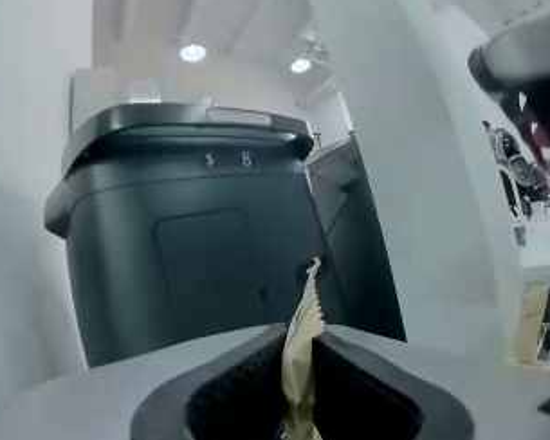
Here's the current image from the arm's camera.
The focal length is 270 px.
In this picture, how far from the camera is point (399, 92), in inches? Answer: Estimated at 19.5 in.
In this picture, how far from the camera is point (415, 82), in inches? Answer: Estimated at 18.1 in.
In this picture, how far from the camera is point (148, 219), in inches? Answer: Estimated at 14.7 in.
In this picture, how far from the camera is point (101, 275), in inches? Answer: Estimated at 13.0 in.
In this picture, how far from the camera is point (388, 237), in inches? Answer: Estimated at 23.3 in.
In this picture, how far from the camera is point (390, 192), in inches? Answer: Estimated at 22.3 in.
